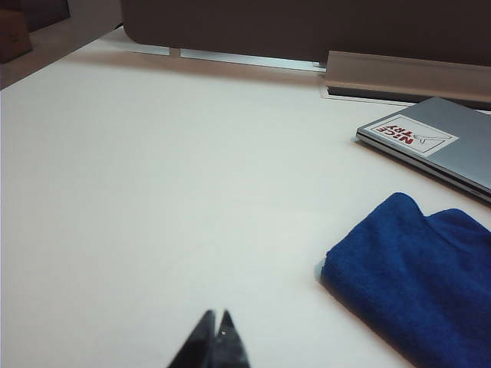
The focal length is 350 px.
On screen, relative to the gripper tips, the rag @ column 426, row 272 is higher.
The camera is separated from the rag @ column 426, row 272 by 268 mm.
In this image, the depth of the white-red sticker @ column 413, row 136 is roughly 466 mm.
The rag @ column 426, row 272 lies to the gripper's right.
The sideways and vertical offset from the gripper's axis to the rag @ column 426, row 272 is 141 mm right and 109 mm down.
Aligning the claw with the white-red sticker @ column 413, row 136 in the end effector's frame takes 221 mm right and 89 mm down.
